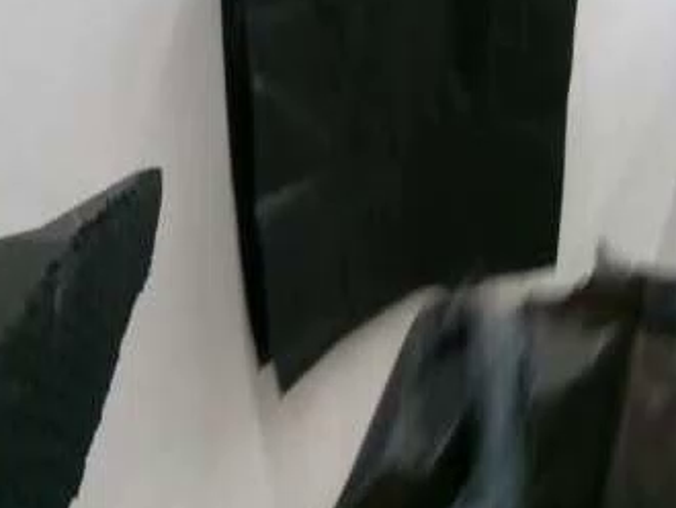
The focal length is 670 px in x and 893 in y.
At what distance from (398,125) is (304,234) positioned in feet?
0.331

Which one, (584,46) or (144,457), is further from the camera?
(584,46)

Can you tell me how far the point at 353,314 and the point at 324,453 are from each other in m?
0.118

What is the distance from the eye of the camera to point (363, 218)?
1.697 ft

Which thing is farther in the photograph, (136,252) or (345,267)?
(345,267)

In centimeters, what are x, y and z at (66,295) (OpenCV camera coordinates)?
(-3.6, 0.4, 9.2)

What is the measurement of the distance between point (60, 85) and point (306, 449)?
0.307m

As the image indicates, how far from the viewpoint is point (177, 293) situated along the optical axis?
0.492 m

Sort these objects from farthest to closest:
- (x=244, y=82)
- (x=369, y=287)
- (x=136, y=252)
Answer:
(x=369, y=287) → (x=244, y=82) → (x=136, y=252)

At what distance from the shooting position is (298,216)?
0.475 meters

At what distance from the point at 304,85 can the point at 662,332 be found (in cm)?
25.5

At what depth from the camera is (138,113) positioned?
1.457 ft

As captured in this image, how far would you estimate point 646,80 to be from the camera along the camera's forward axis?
693mm

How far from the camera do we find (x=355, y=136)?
1.621ft

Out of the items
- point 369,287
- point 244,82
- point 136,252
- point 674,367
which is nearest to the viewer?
point 136,252

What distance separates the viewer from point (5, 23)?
392 millimetres

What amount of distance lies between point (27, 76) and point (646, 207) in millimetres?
646

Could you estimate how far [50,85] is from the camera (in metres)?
0.413

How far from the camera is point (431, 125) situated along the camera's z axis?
52.7 cm

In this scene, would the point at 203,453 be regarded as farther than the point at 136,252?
Yes

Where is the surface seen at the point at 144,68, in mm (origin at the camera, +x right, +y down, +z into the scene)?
(-126, -92, 439)

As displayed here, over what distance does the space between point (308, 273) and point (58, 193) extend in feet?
0.569

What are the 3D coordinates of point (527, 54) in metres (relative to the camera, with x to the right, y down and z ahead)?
(0.161, -0.126, 0.545)
